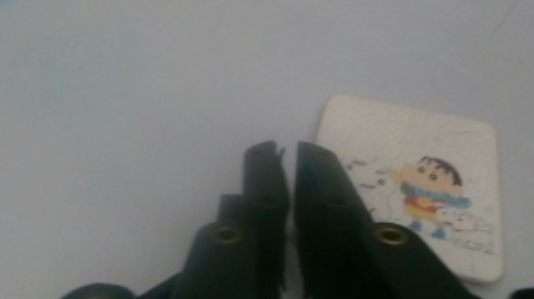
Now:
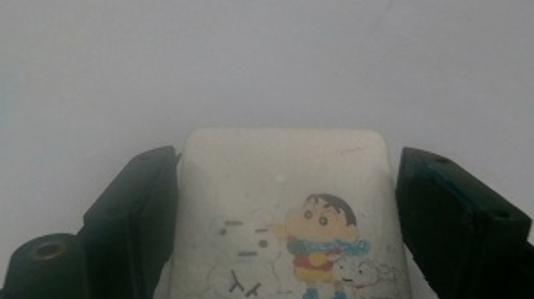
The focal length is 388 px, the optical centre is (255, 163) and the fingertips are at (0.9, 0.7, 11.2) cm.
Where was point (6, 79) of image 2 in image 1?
[130, 50]
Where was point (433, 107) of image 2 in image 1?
out of view
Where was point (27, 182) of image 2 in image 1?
[150, 144]
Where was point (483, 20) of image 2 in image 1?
out of view
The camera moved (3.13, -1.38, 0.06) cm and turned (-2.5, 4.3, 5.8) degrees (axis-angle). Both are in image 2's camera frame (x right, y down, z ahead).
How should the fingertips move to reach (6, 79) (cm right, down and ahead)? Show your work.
In image 1: (130, 50)
Lens distortion: small
Corrected for the turn = (130, 50) rotated by (2.5, -4.3, -5.8) degrees = (83, 43)
Shift in x = 83 - 6 = 77 px
Pixels from centre = 83 - 255 = -172 px
Depth = (focal length · move right - pixels from centre · move ahead) / shift = (388 · 3.13 - (-172) · 0.06) / 77 = (1214.44 - (-10.32)) / 77 = 1224.76 / 77 = 15.9 cm
Right of the camera ≈ -10.4 cm
Down from the camera ≈ -3.5 cm
Offset = (right, down, depth) - fingertips = (-10.4, -3.5, 15.9) - (0.9, 0.7, 11.2) = (-11.3, -4.2, 4.7) cm
Between the fingers? no
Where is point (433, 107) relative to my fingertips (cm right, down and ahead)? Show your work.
In image 1: out of view, so can't triangulate
Depth by eye ≈ 14.4 cm
Right of the camera = (x - centre x) · depth / focal length = (433 - 255) · 14.4 / 388 = 6.6 cm
Down from the camera = (y - centre y) · depth / focal length = (107 - 163) · 14.4 / 388 = -2.1 cm
Offset = (right, down, depth) - fingertips = (6.6, -2.1, 14.4) - (0.9, 0.7, 11.2) = (5.7, -2.8, 3.2) cm
Between the fingers? no
